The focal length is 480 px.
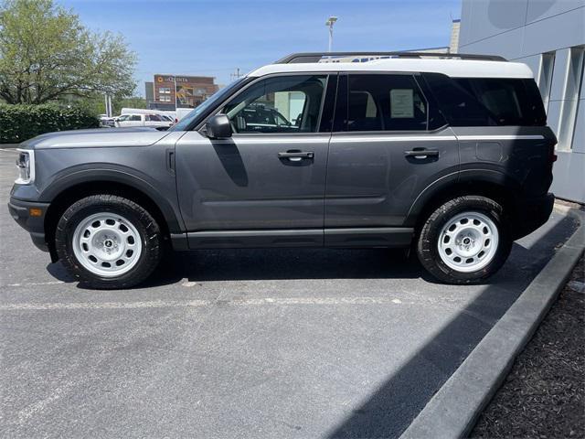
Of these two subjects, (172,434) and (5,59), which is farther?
(5,59)

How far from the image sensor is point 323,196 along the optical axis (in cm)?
433

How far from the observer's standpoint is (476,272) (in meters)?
4.67

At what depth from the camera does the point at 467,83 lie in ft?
14.6

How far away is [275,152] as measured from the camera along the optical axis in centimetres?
421

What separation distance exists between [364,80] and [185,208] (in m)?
1.99

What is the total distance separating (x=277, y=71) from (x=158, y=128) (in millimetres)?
1424

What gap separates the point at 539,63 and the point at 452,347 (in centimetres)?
828

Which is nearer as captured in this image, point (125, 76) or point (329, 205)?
point (329, 205)

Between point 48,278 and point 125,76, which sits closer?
point 48,278

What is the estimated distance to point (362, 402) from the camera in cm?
278

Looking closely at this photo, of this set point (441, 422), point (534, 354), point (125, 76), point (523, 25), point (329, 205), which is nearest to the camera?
point (441, 422)

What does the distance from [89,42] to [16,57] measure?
381 cm

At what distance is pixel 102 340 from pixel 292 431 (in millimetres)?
1688

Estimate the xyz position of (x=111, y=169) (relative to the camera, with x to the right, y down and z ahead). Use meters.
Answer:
(-1.55, -0.43, 4.12)

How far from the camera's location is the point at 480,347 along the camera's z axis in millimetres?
3164

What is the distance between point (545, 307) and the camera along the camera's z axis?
3.81 metres

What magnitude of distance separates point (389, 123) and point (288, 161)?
3.28ft

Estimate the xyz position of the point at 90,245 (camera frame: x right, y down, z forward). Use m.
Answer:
(-1.82, 0.23, 4.34)

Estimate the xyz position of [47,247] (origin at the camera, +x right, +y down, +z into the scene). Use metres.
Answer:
(-2.22, 0.25, 4.35)

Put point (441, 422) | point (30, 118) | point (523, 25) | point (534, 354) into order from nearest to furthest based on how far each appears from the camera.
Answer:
point (441, 422) → point (534, 354) → point (523, 25) → point (30, 118)

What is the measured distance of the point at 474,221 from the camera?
4.62m

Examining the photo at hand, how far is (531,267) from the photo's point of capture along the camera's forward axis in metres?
5.28
